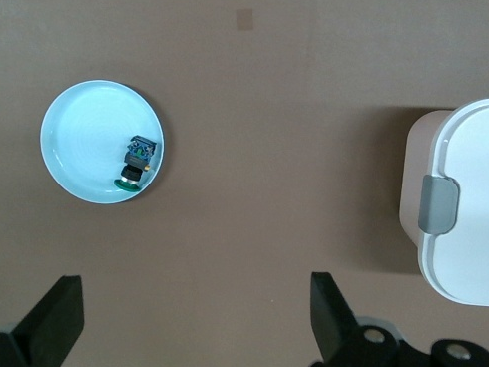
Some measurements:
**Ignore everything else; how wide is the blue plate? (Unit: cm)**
18.7 cm.

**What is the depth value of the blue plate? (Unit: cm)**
59.0 cm.

